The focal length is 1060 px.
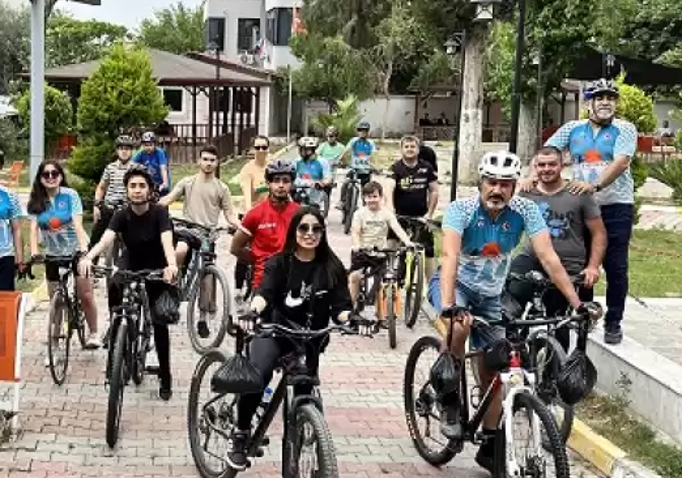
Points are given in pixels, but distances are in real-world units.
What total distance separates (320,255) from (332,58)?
4124cm

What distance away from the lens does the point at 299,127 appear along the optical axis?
50.2m

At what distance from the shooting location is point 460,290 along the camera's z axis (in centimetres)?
656

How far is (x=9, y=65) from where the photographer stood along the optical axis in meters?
54.5

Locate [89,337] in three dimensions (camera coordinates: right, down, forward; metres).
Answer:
(-2.33, 0.91, 9.70)

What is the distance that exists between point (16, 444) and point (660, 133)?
34901 millimetres

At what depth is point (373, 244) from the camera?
1082 cm

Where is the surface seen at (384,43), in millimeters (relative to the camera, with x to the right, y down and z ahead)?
(1935, -8697, 47525)

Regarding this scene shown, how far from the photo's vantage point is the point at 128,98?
20136 mm

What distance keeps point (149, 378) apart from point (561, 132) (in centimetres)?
394

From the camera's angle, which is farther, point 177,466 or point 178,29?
point 178,29

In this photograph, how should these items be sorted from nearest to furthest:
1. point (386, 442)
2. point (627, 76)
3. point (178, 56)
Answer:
1. point (386, 442)
2. point (627, 76)
3. point (178, 56)

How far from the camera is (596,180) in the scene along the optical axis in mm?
8133

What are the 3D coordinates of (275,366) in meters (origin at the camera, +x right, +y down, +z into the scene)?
(-0.36, 0.70, 5.83)

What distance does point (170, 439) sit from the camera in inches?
289

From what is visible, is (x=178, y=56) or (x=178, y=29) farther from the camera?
(x=178, y=29)

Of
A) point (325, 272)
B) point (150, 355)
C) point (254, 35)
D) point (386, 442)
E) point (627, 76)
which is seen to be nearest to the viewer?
point (325, 272)

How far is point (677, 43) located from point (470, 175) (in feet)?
70.8

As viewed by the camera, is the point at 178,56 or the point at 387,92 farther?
the point at 387,92

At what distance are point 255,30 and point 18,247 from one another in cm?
5327

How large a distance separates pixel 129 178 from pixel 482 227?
283 centimetres

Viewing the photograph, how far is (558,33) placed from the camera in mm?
34417

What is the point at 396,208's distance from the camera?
1195 centimetres
